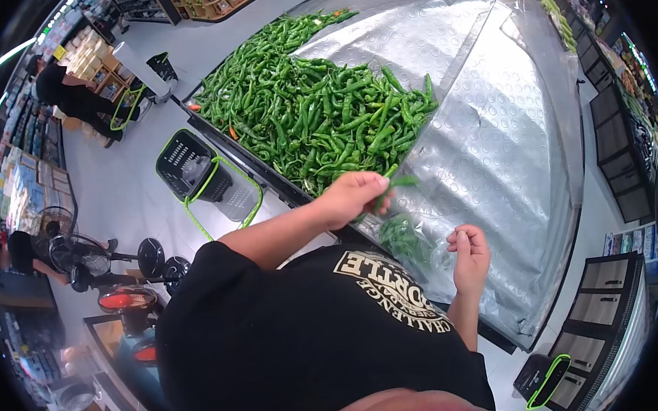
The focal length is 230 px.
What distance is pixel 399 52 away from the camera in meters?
0.472

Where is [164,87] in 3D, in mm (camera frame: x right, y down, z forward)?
(-631, -456, 637)

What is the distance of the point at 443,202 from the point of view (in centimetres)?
53.0

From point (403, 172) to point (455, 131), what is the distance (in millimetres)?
171

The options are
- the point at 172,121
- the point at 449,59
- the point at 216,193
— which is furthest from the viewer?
the point at 172,121

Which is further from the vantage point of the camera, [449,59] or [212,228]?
[212,228]

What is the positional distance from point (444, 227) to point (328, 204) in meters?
0.276

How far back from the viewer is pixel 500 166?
1.498 feet

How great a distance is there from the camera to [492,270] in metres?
0.503

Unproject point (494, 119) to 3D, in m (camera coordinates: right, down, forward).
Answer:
(0.412, -0.210, 0.435)

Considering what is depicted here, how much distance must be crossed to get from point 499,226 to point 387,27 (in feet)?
1.969

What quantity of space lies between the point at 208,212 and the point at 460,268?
1618 millimetres

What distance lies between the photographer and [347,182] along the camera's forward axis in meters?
0.357

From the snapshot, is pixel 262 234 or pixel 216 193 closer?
pixel 262 234

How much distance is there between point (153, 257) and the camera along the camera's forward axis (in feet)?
4.864

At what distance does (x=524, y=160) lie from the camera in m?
0.429

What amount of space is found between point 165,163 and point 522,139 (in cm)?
185.8

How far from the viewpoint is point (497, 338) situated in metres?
0.521

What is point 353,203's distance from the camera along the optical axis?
342mm

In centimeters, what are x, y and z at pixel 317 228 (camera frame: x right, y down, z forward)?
(-1.8, 3.7, 36.4)

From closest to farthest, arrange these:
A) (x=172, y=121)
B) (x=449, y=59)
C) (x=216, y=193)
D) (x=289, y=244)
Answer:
(x=289, y=244), (x=449, y=59), (x=216, y=193), (x=172, y=121)

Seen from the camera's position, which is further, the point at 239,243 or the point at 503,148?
the point at 503,148

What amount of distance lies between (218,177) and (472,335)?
148.3 centimetres
